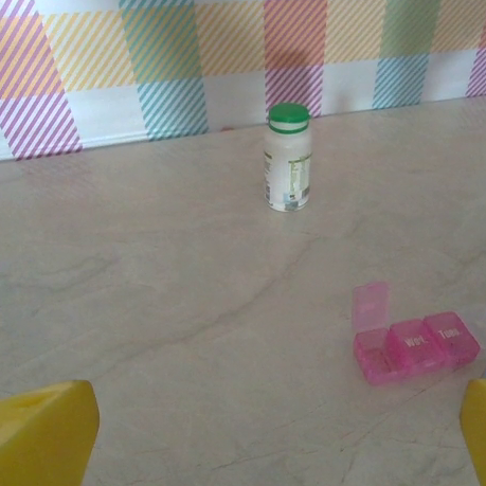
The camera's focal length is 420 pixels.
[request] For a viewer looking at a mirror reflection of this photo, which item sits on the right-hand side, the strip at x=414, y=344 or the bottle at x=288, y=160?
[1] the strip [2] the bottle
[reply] 2
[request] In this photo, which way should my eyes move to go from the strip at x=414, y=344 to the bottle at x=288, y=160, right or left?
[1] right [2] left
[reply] 2
